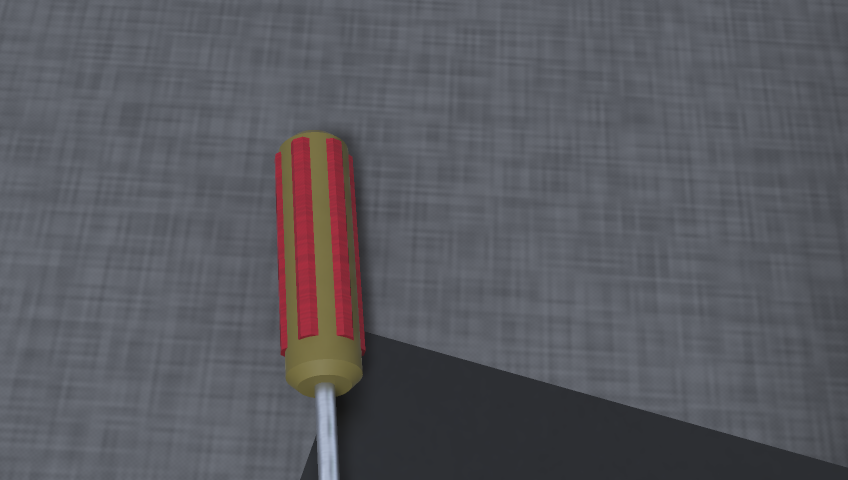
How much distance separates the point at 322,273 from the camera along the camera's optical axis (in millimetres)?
359

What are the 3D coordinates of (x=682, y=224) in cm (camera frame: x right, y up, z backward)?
(7.7, 0.5, -39.9)

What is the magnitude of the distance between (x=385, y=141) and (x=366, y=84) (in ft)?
0.074

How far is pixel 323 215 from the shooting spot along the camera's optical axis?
369 millimetres

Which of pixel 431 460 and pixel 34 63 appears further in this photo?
pixel 34 63

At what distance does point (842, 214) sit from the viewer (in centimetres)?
40.4

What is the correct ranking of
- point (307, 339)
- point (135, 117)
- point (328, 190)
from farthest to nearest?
point (135, 117) > point (328, 190) > point (307, 339)

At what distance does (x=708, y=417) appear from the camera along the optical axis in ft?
1.202

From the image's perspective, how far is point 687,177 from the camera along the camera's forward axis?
40.8 centimetres

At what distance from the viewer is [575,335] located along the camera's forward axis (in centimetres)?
37.8

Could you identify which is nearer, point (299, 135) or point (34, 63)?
point (299, 135)

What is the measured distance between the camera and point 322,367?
34.6 centimetres

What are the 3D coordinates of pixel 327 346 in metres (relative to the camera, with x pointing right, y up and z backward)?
(-0.025, -0.028, -0.348)

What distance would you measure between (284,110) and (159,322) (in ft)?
0.265

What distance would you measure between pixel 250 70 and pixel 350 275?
0.091 metres

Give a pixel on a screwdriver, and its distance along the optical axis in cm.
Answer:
[319,279], 35.8 cm

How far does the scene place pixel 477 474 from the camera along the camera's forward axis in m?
0.354
